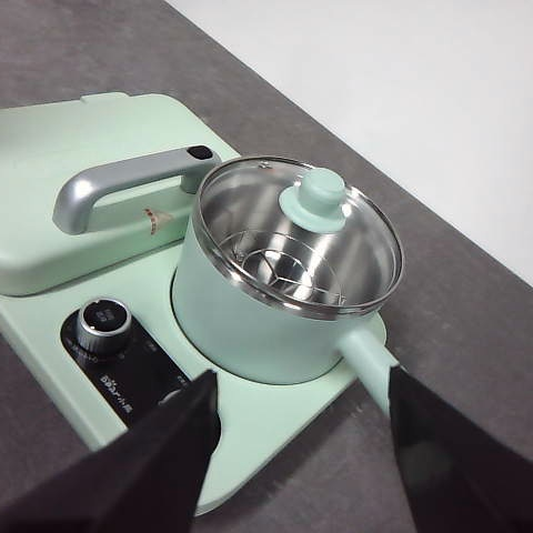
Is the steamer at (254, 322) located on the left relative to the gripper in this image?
yes
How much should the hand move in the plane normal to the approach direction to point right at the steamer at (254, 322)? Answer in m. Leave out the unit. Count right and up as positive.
[-0.031, -0.080]
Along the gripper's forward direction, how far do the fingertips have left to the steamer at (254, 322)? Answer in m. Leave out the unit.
0.184
